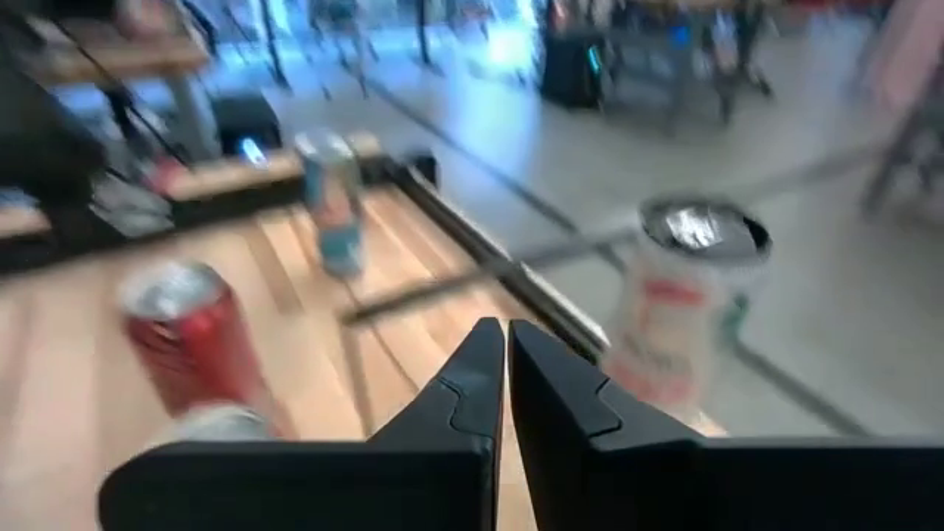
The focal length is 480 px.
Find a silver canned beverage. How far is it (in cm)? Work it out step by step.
Position in the image: (326, 152)
Endpoints: (323, 134), (350, 274)
Size in pixels = √((350 - 323)² + (274 - 134)²) = 143 px
True size ≈ 14.3 cm
Depth = focal length × true size / size in pixels = 480 × 14.3 / 143 = 48.0 cm
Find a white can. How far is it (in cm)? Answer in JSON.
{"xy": [702, 248], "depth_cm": 19.9}
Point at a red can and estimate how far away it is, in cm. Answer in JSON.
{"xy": [185, 326], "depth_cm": 28.0}
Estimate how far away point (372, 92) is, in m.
3.776
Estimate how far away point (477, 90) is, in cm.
386.4
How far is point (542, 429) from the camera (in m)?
0.077
